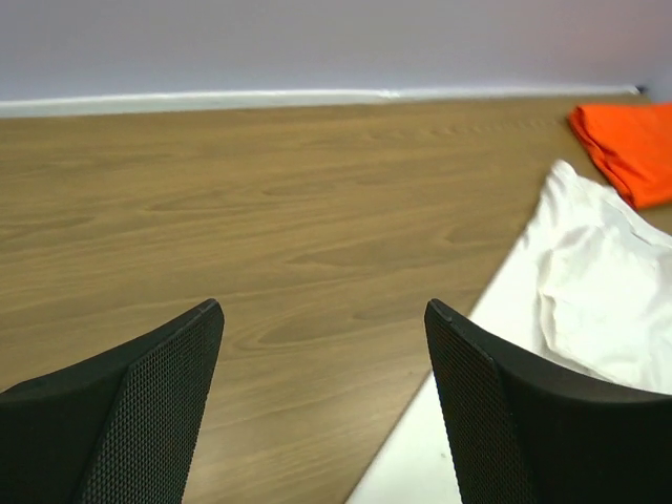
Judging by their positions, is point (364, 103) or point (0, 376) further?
point (364, 103)

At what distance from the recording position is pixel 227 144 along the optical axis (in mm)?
493

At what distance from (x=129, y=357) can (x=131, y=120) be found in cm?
47.6

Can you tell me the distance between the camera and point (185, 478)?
11.5cm

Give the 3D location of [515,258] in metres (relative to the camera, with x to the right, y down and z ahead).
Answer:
(0.209, 0.002, 0.486)

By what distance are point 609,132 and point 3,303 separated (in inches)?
31.10

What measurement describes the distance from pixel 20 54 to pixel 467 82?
592 millimetres

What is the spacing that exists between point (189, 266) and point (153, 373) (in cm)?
32.5

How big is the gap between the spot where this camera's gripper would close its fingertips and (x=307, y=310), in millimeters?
257

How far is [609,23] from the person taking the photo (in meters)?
0.63

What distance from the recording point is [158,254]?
40.2cm

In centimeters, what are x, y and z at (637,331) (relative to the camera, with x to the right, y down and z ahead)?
(34.8, 8.6, 47.2)

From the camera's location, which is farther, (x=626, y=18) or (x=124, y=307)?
(x=626, y=18)

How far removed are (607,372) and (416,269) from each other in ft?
0.74

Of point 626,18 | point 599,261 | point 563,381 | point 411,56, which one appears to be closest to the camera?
point 563,381

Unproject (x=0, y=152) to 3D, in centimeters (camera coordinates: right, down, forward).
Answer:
(-35.5, -10.9, 42.6)

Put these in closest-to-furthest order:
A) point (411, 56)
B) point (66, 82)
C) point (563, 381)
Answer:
point (563, 381)
point (66, 82)
point (411, 56)

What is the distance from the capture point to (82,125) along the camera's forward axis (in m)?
0.47

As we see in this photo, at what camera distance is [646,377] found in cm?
44.2

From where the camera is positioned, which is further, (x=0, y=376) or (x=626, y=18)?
(x=626, y=18)

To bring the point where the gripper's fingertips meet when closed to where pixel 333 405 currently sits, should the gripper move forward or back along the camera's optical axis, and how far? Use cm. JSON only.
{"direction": "forward", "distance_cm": 21.3}

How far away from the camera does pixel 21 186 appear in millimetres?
411

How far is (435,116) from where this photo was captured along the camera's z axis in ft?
1.98

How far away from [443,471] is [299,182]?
0.33m

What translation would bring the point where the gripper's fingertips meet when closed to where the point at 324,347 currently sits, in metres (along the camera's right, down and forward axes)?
(-0.007, 0.066, 0.237)

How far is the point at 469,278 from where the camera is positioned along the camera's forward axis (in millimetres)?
462

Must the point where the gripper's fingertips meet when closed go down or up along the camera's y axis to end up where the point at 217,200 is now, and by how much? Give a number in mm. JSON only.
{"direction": "up", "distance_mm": 81}
